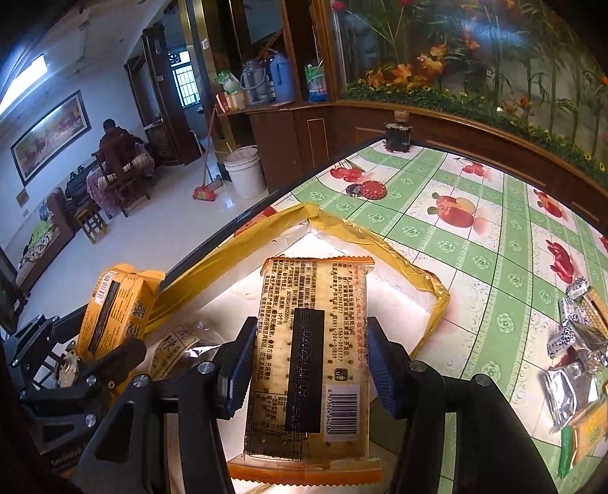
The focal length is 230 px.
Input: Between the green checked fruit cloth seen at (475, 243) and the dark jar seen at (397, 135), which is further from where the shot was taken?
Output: The dark jar.
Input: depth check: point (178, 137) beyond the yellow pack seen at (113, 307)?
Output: Yes.
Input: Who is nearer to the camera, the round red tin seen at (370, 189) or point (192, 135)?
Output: The round red tin seen at (370, 189).
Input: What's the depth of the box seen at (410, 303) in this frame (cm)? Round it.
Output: 20cm.
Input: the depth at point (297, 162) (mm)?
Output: 1417mm.
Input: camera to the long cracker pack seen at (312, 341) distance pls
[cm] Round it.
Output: 10cm.
